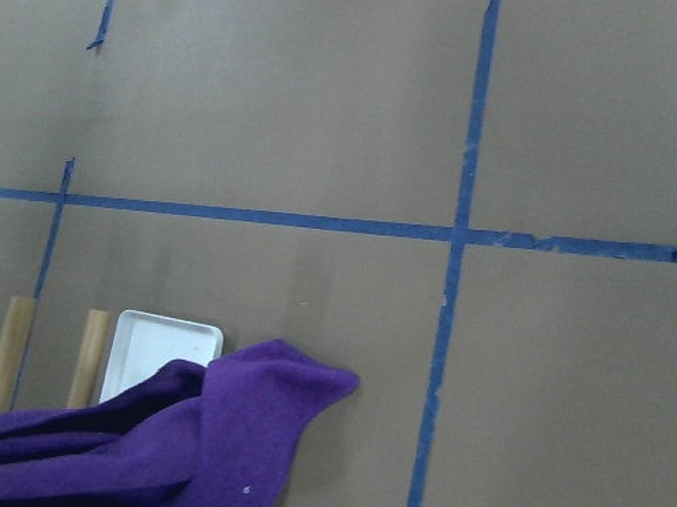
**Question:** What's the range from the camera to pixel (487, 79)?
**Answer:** I'd say 43.8 centimeters.

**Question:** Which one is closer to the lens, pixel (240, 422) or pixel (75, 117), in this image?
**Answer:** I'd say pixel (240, 422).

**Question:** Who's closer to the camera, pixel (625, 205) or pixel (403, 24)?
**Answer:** Pixel (625, 205) is closer.

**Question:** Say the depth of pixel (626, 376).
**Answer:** Roughly 36.6 centimeters from the viewpoint.

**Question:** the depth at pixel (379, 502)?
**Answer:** Maybe 42.0 centimeters.

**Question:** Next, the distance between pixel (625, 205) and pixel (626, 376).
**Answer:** Approximately 10.1 centimeters.

